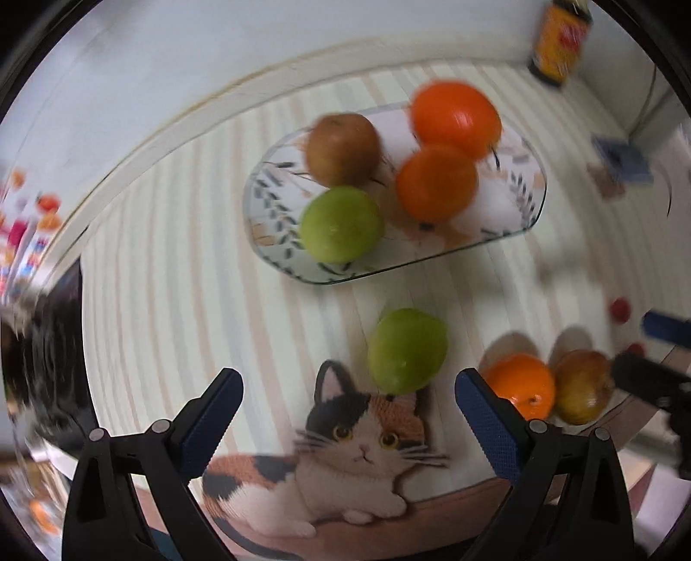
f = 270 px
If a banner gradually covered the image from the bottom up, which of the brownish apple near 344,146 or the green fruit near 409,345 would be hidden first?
The green fruit.
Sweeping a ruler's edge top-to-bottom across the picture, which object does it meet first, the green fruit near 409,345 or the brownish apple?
The brownish apple.
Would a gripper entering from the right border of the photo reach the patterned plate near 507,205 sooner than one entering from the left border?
Yes.
